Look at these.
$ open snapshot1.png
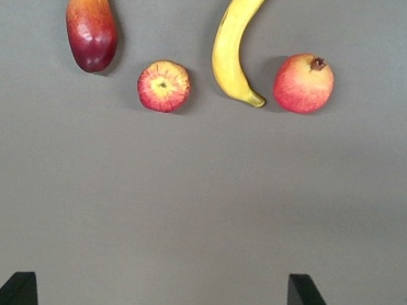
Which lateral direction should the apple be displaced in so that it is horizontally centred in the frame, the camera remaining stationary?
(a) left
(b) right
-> (a)
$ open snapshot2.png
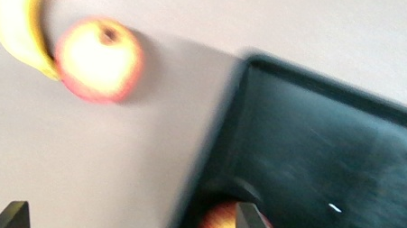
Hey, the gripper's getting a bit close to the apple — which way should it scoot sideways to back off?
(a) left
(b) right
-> (b)
